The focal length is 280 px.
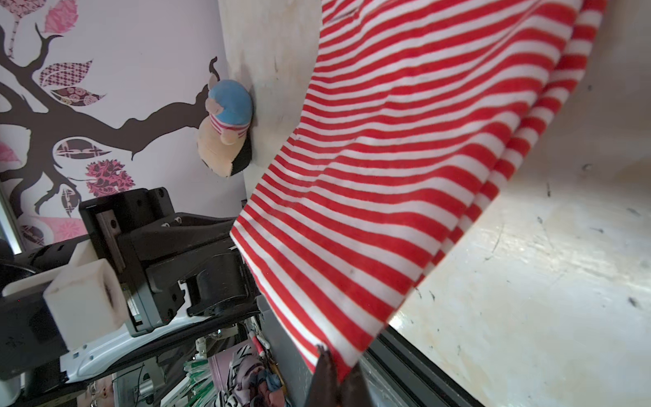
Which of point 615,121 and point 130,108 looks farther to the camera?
point 130,108

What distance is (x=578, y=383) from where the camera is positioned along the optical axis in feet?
0.426

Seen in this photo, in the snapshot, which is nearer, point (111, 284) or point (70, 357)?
point (111, 284)

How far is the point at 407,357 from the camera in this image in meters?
0.246

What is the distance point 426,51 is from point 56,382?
58.9 centimetres

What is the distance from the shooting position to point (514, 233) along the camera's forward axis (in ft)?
0.480

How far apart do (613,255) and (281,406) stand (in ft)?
2.391

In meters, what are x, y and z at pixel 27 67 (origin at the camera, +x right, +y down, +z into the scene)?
(-0.545, -0.231, 0.543)

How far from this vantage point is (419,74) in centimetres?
15.5

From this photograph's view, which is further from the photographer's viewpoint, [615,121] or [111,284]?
[111,284]

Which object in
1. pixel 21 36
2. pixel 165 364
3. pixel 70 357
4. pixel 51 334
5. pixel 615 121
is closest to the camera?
pixel 615 121

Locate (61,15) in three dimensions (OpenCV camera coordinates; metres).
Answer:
(-0.490, -0.326, 0.551)

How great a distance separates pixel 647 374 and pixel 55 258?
35.8cm

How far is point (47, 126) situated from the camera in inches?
22.50

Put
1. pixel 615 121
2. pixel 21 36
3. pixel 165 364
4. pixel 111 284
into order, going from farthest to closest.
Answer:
1. pixel 165 364
2. pixel 21 36
3. pixel 111 284
4. pixel 615 121

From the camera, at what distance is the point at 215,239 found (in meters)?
0.228

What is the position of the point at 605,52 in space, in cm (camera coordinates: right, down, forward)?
(10.9, -5.5, 10.3)

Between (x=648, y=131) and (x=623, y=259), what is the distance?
1.91 inches

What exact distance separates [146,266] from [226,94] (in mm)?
354

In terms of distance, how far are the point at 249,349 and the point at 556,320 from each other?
33.66 inches

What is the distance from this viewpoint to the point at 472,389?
7.47 inches

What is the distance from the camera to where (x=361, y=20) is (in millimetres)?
199

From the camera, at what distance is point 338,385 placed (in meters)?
0.079
